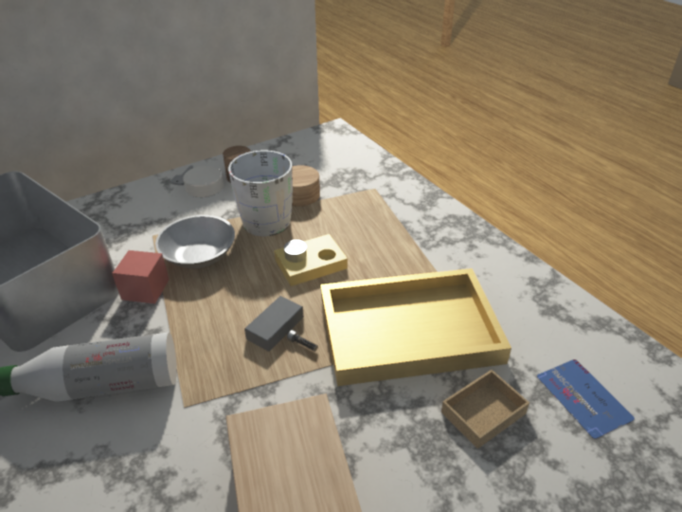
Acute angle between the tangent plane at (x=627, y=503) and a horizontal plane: 0 degrees
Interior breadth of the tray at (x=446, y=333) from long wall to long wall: 4.5 inches
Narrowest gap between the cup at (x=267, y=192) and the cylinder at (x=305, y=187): 0.5 inches
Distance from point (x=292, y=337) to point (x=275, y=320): 1.1 inches
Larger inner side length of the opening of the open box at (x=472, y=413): 2.5 inches
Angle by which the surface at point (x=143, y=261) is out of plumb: 90 degrees
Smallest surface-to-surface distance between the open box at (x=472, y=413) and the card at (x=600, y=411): 1.6 inches
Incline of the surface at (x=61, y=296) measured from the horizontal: 90 degrees
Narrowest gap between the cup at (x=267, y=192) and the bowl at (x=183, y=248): 0.9 inches
